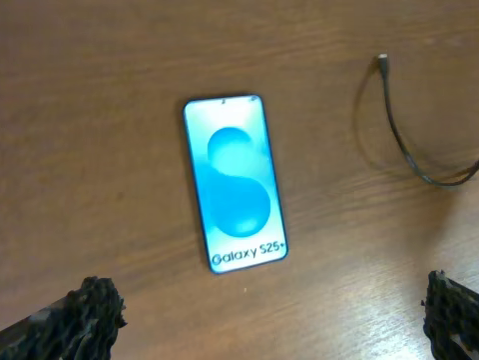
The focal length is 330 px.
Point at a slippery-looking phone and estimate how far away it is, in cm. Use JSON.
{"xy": [227, 129], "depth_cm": 30.3}
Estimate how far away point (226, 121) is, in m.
0.303
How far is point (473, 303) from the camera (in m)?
0.077
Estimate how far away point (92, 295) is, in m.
0.084
